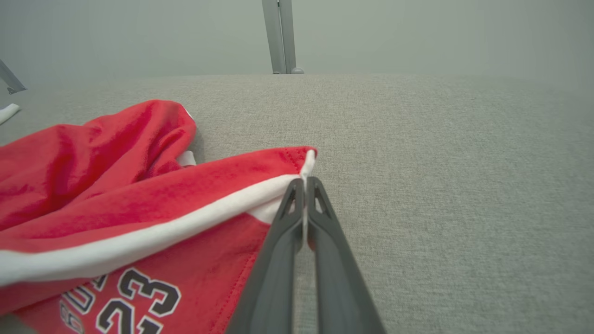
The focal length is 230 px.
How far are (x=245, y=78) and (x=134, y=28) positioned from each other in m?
0.525

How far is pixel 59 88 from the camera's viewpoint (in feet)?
1.260

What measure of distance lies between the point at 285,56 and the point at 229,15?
17.2 cm

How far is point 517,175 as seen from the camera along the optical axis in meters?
0.183

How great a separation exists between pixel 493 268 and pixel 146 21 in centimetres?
85.0

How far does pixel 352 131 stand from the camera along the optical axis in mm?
230

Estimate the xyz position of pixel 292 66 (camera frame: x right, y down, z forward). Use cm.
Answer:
(-1.4, -29.2, 66.3)

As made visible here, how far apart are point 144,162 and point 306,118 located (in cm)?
15.7

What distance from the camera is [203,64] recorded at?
26.66 inches

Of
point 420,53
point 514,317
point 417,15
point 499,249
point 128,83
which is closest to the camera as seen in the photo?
point 514,317

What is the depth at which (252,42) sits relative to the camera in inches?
24.40

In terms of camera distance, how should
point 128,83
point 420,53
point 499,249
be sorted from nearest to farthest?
point 499,249, point 128,83, point 420,53

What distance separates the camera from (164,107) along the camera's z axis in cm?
20.0

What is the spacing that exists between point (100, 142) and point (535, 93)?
47.8 centimetres

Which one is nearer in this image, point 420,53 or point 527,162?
point 527,162

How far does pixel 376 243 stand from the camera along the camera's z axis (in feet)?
0.493

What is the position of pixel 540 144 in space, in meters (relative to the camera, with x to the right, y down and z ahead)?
(0.232, -0.021, 0.208)

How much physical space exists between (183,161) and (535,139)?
1.066 ft

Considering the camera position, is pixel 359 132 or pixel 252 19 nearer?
pixel 359 132

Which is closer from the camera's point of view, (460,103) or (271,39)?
(460,103)

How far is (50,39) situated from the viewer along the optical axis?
0.667m

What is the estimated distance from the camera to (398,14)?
539 mm

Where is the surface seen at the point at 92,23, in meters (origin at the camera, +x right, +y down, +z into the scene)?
(-0.588, -0.413, 0.624)
